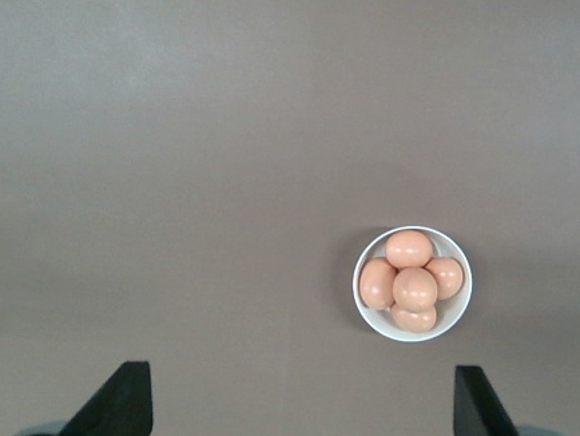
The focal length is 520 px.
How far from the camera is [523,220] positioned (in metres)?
0.53

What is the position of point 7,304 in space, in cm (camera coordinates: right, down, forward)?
(-31.2, 9.4, 60.9)

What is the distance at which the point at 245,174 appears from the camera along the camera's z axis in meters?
0.56

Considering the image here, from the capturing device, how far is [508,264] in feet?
1.77

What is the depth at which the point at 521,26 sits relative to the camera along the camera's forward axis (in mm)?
499

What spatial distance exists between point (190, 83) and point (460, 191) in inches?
12.06

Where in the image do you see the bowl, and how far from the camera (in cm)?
(413, 286), 47.5 cm

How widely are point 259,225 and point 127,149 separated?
16.2 centimetres

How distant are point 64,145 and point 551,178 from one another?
1.705 ft

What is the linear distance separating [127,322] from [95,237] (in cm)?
10.1

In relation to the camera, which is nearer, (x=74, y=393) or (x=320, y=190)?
(x=320, y=190)

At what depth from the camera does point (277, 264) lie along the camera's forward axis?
22.38 inches

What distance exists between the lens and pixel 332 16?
20.41 inches

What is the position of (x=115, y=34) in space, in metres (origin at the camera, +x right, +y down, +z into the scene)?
(-0.181, -0.192, 0.546)

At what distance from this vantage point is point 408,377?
574mm

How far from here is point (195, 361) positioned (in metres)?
0.60

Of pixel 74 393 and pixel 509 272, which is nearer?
pixel 509 272

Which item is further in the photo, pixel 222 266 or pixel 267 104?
pixel 222 266
